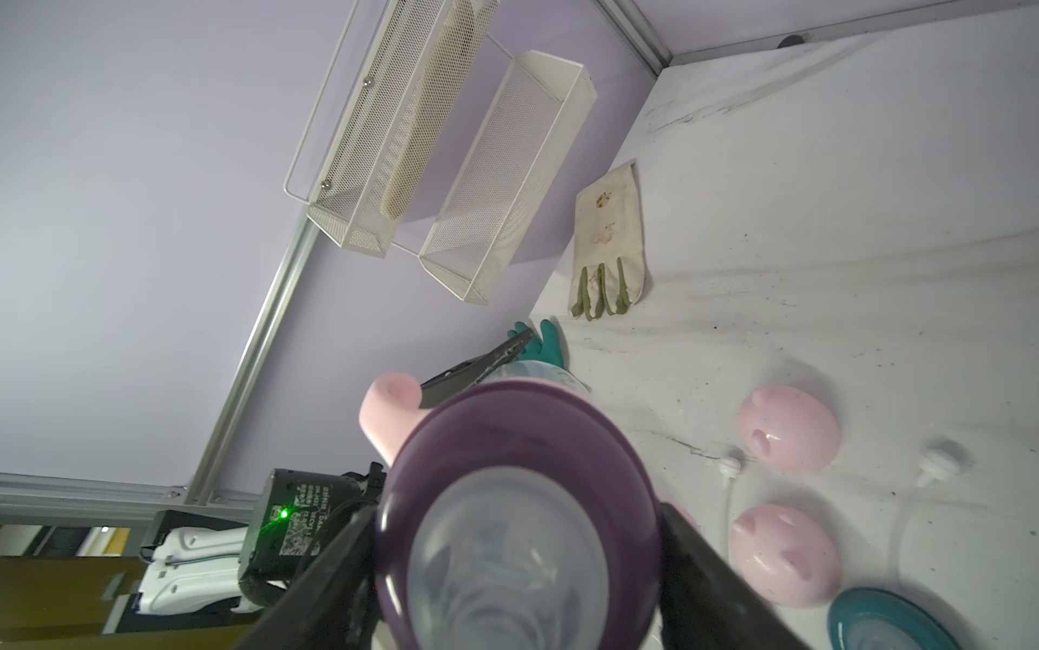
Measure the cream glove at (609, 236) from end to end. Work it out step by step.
True size ≈ 23.7 cm
Endpoints: (605, 311), (614, 169)
Apparent size = √((614 - 605)² + (311 - 169)²) = 142 px
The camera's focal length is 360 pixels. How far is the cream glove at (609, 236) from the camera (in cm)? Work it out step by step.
Distance from the camera = focal length · true size / apparent size = 360 · 23.7 / 142 = 60.1 cm
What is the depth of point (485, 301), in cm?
55.2
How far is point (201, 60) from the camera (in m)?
0.43
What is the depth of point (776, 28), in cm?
48.0
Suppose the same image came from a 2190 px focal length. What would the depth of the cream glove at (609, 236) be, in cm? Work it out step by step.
Distance from the camera = focal length · true size / apparent size = 2190 · 23.7 / 142 = 365.5 cm
